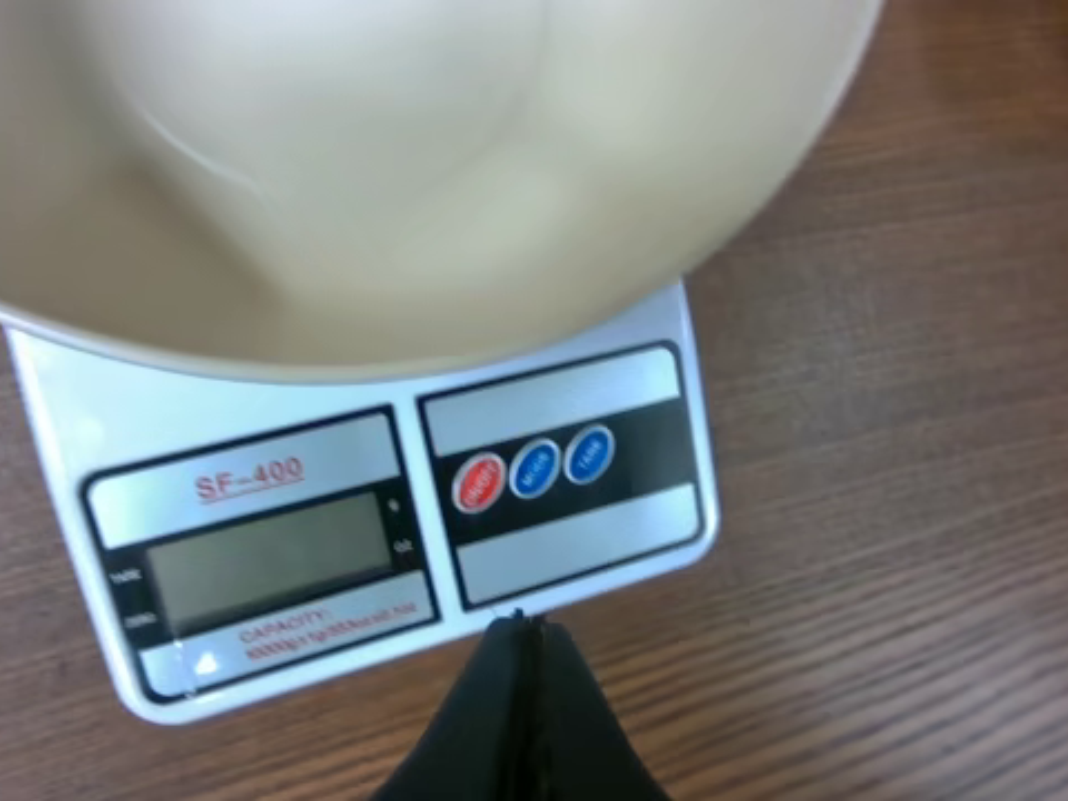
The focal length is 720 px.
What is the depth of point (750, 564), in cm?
21.2
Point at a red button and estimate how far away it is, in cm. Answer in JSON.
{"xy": [479, 481], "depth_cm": 17.3}
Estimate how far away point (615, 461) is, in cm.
18.2
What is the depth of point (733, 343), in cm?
21.0
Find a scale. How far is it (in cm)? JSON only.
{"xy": [310, 526], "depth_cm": 16.3}
